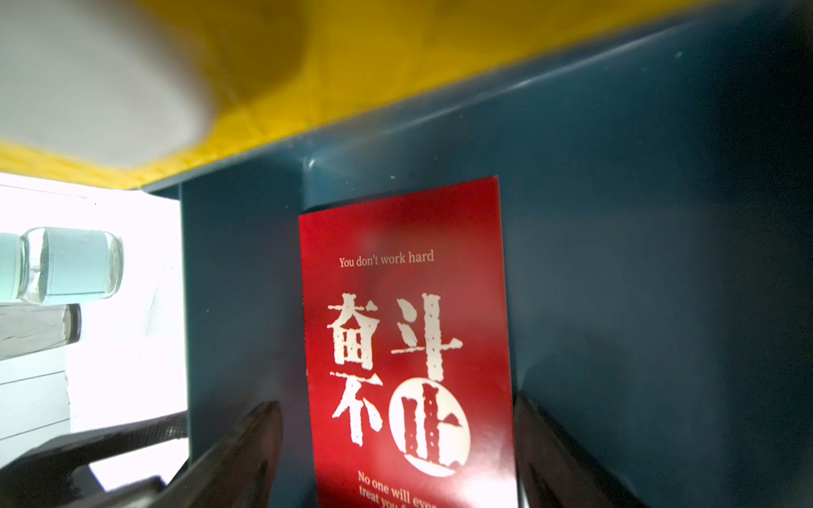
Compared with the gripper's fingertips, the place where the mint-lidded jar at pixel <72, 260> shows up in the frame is higher.
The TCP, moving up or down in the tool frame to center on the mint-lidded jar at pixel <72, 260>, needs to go 0.053 m down.
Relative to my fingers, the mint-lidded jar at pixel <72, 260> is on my left.
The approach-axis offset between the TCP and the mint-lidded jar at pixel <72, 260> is 0.204 m.
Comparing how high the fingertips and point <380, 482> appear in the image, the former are higher.
